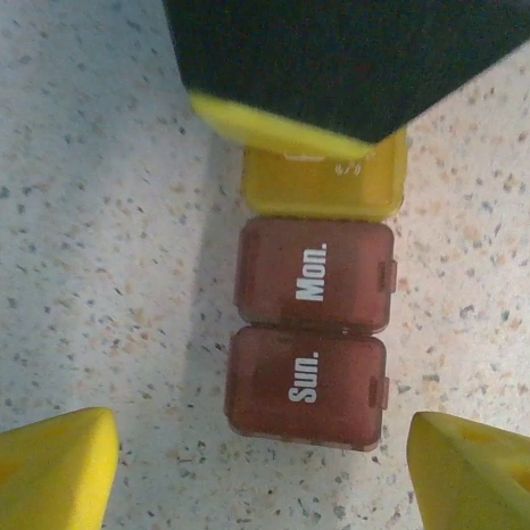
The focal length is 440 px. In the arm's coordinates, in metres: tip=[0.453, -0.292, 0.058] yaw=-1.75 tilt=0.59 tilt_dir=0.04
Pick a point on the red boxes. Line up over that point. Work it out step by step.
Red boxes: pixel (311, 381)
Going straight down, the gripper lands at: (272, 414)
Gap right in the picture ≈ 0.010 m
Gap up in the picture ≈ 0.009 m
Picture right, in the arm's axes = (cos(yaw), sin(yaw)) = (cos(-1.75), sin(-1.75)) = (-0.178, -0.984)
Picture up, in the arm's axes = (-sin(yaw), cos(yaw)) = (0.984, -0.178)
Move = gap right * picture right + gap up * picture up = 0.010 * (-0.178, -0.984) + 0.009 * (0.984, -0.178) = (0.007, -0.011) m
New position = tip + move = (0.453, -0.292) + (0.007, -0.011) = (0.460, -0.303) m
Length of the move = sqrt(0.007^2 + (-0.011)^2) = 0.013 m
Lined up before the move (within 0.02 m)? 0.013 < 0.02, so yes
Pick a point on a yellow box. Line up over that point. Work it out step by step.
Yellow box: pixel (323, 188)
Going straight down, the gripper lands at: (272, 414)
Gap right in the picture ≈ 0.014 m
Gap up in the picture ≈ 0.058 m
Picture right, in the arm's axes = (cos(yaw), sin(yaw)) = (cos(-1.75), sin(-1.75)) = (-0.178, -0.984)
Picture up, in the arm's axes = (-sin(yaw), cos(yaw)) = (0.984, -0.178)
Move = gap right * picture right + gap up * picture up = 0.014 * (-0.178, -0.984) + 0.058 * (0.984, -0.178) = (0.055, -0.024) m
New position = tip + move = (0.453, -0.292) + (0.055, -0.024) = (0.508, -0.316) m
Length of the move = sqrt(0.055^2 + (-0.024)^2) = 0.060 m
Lined up before the move (within 0.02 m)? 0.060 >= 0.02, so no
